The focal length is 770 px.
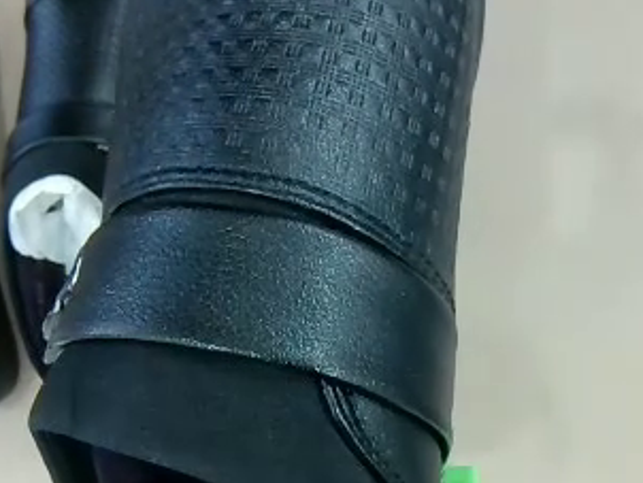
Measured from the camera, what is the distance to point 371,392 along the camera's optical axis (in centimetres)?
10.5

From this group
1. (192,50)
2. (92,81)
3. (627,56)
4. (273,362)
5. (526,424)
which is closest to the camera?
(273,362)

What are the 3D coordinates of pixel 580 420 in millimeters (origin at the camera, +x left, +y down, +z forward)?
(-135, 94, 383)

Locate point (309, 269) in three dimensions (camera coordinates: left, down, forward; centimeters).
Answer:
(0.2, 0.4, 10.8)

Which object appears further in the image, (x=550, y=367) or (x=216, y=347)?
(x=550, y=367)

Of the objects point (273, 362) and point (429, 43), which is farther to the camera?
point (429, 43)

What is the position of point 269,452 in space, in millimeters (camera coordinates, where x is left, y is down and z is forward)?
(7, 28, 100)

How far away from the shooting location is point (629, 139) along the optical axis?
1.202 feet

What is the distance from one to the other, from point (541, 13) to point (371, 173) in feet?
0.949

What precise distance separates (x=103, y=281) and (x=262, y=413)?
1.27 inches

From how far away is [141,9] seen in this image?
13.7 cm

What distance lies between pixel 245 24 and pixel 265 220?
34mm

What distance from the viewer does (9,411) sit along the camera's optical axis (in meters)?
0.432

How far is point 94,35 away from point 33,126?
0.180ft

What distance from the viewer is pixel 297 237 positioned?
0.361 ft

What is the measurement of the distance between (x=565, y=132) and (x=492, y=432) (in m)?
0.161

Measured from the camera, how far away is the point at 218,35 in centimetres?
12.3

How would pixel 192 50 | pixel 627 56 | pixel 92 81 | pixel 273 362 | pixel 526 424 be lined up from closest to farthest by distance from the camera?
pixel 273 362 < pixel 192 50 < pixel 92 81 < pixel 627 56 < pixel 526 424

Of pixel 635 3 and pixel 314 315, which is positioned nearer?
pixel 314 315

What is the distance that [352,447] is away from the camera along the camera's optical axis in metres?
0.102

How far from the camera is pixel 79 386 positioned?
0.106 m

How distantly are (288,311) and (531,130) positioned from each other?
297mm

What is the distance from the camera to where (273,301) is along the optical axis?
0.105m
